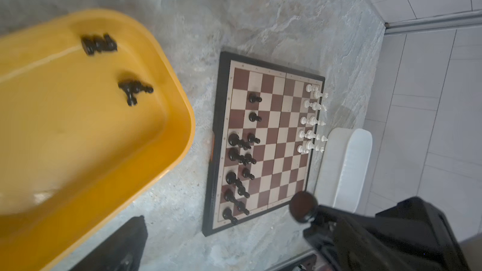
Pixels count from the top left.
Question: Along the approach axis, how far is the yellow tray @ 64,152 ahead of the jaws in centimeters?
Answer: 12.1

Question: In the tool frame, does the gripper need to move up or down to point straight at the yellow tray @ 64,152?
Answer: down

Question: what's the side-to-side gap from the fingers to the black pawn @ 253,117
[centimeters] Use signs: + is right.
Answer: 2.7

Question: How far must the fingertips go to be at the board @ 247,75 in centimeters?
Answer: 27.3

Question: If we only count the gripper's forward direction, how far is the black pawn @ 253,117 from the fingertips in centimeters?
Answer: 25.4

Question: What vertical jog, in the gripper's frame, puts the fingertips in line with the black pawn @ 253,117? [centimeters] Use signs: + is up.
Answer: -8.3

